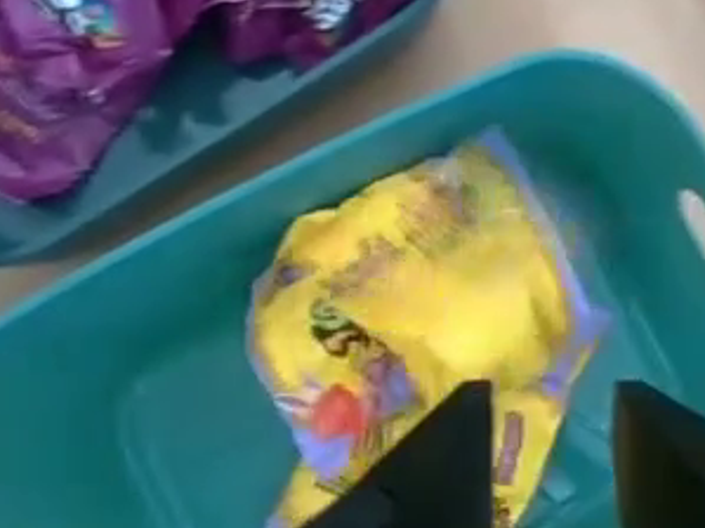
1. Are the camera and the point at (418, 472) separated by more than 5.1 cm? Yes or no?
yes
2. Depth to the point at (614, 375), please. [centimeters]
25.1 cm
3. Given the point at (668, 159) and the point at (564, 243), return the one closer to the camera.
the point at (668, 159)
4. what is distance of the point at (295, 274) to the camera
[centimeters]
21.5 cm
